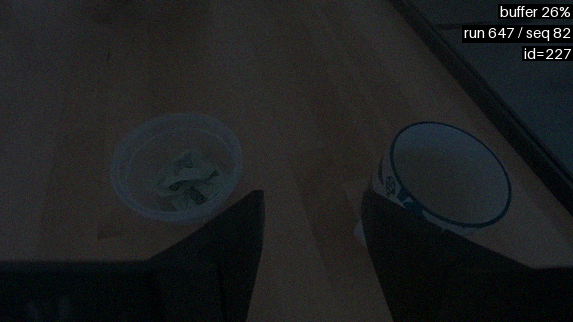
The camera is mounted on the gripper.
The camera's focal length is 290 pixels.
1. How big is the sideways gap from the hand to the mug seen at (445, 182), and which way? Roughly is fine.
0.12 m to the right
